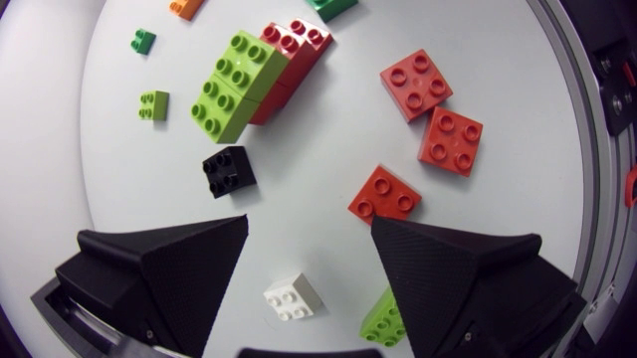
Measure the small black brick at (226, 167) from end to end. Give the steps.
True size ≈ 2.9 cm
Edges: (221, 151), (234, 190)
Size in the image = √((234 - 221)² + (190 - 151)²) = 41 px
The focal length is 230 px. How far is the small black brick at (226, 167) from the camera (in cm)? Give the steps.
Distance = focal length × true size / size in the image = 230 × 2.9 / 41 = 16.3 cm
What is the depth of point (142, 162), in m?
0.231
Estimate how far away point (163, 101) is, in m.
0.199
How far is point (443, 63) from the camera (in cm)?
11.7
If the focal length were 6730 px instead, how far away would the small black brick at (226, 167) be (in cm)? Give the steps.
Distance = focal length × true size / size in the image = 6730 × 2.9 / 41 = 476.0 cm
